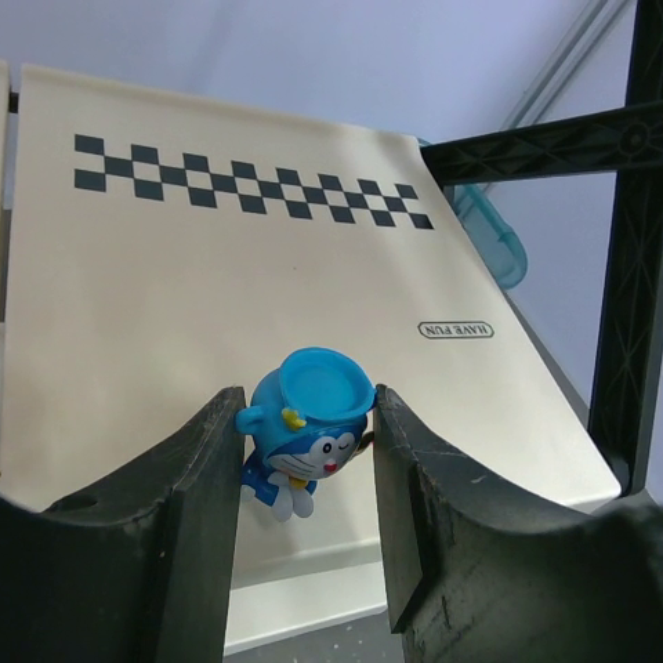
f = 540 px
Operator: Quick check: width of the blue toy at (304, 420)?
Robot: around 2.7 cm
